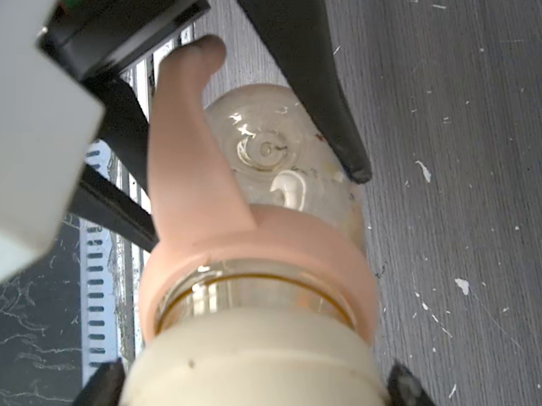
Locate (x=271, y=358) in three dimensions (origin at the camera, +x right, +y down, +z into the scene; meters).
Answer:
(0.000, 0.026, 0.078)

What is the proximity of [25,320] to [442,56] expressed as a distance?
1.399 feet

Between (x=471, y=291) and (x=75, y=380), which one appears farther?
(x=75, y=380)

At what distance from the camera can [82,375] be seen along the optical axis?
0.383m

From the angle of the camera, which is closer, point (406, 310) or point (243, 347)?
point (243, 347)

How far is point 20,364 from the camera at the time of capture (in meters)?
0.407

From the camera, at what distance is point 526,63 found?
0.268 m

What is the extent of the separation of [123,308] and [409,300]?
0.238 m

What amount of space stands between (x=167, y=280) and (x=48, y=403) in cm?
37.6

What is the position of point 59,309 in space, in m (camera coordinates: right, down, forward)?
(-0.196, 0.090, 0.392)

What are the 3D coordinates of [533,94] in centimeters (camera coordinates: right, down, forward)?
(17.4, -6.8, 26.7)

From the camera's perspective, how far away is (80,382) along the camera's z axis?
1.261ft

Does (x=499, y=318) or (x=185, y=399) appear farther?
(x=499, y=318)

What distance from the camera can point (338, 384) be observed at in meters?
0.079

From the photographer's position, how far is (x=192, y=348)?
0.080 metres

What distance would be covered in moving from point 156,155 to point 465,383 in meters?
0.270

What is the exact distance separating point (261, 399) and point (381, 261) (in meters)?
0.240

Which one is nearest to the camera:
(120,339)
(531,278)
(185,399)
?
(185,399)

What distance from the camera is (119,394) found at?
9.5cm

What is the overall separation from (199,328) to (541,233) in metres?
0.263

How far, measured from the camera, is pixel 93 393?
86 millimetres

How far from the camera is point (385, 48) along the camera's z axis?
0.297 meters

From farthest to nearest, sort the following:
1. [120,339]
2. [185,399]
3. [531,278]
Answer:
1. [120,339]
2. [531,278]
3. [185,399]
